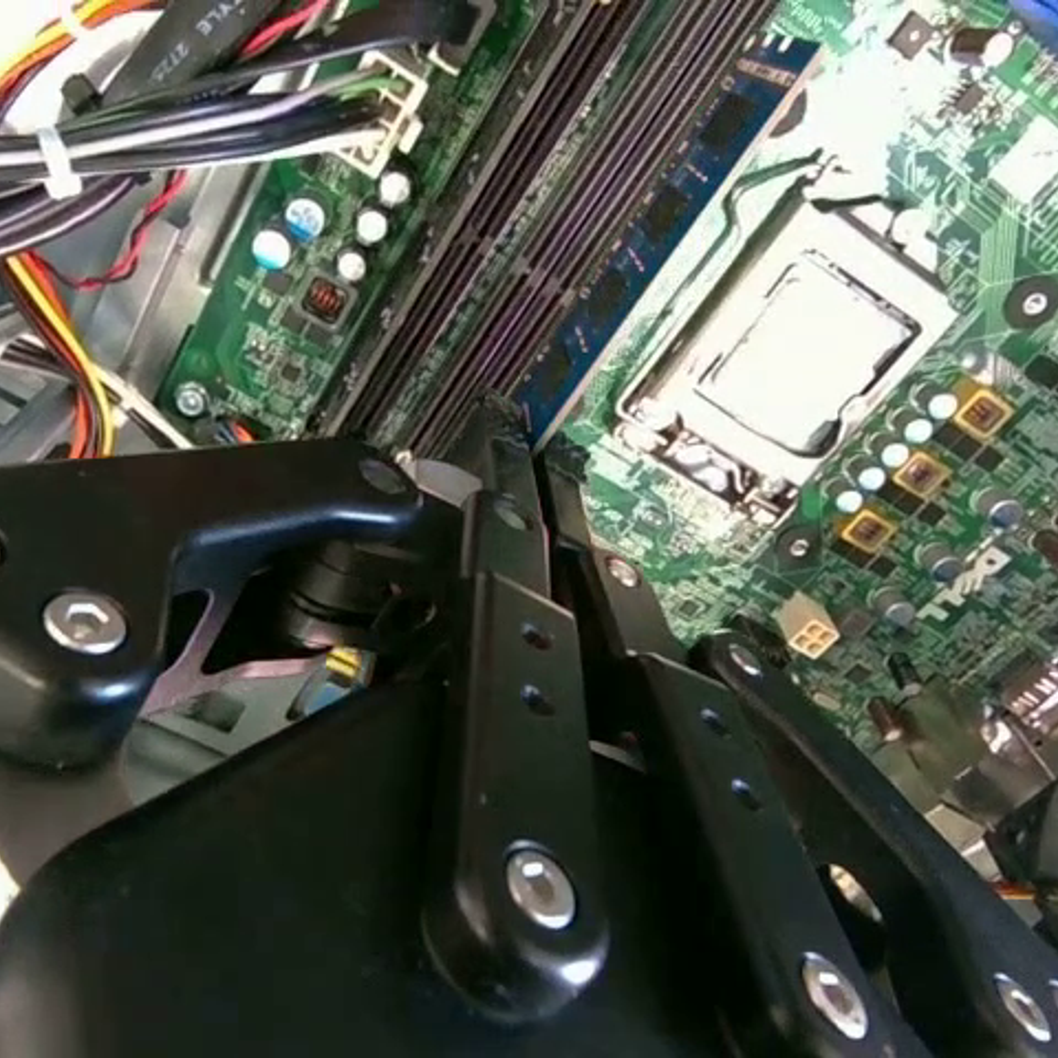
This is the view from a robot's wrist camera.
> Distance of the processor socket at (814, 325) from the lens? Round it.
0.19 metres
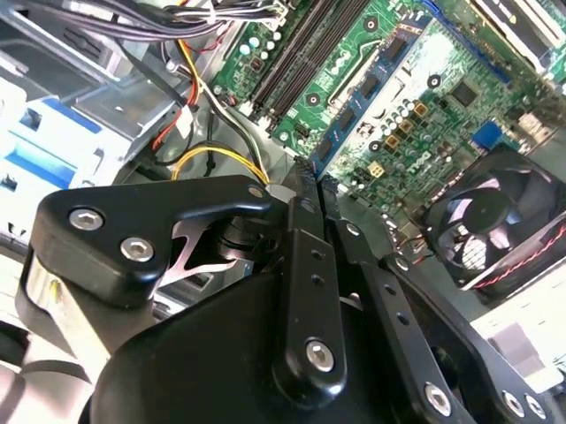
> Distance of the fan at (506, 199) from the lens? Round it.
0.25 metres
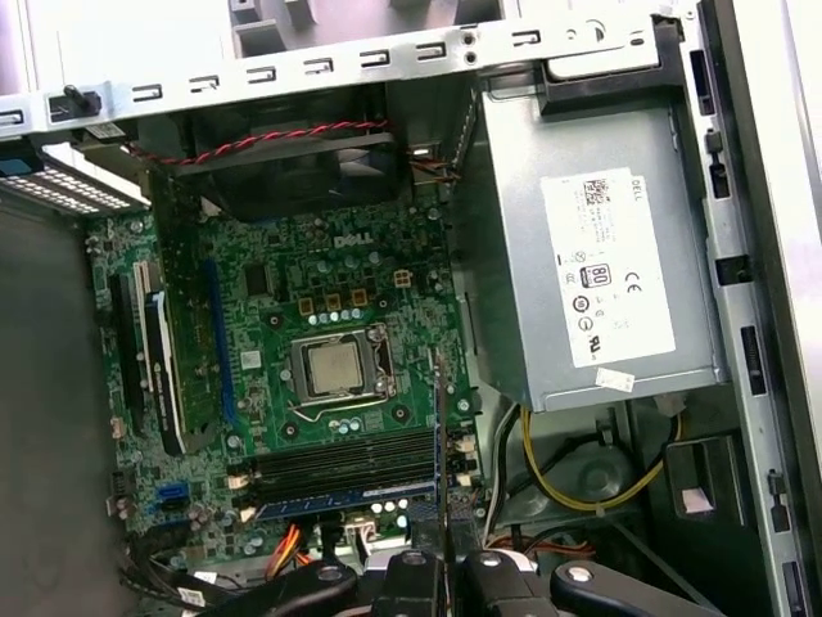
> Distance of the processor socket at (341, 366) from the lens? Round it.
0.34 metres
